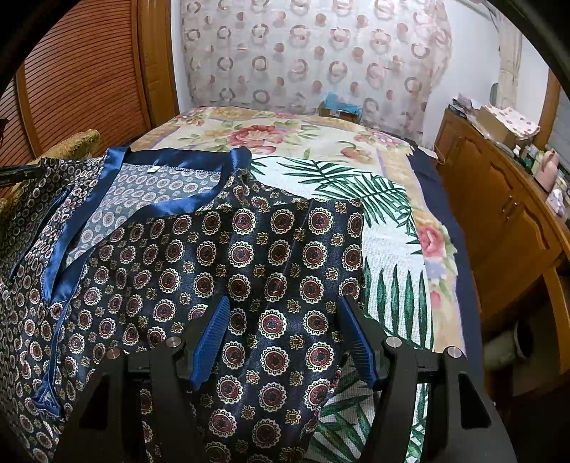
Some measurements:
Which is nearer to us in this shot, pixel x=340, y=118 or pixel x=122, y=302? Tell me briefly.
It looks like pixel x=122, y=302 is nearer.
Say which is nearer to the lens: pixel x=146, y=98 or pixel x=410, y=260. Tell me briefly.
That's pixel x=410, y=260.
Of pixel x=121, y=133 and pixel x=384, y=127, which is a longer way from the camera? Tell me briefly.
The farther one is pixel x=384, y=127.
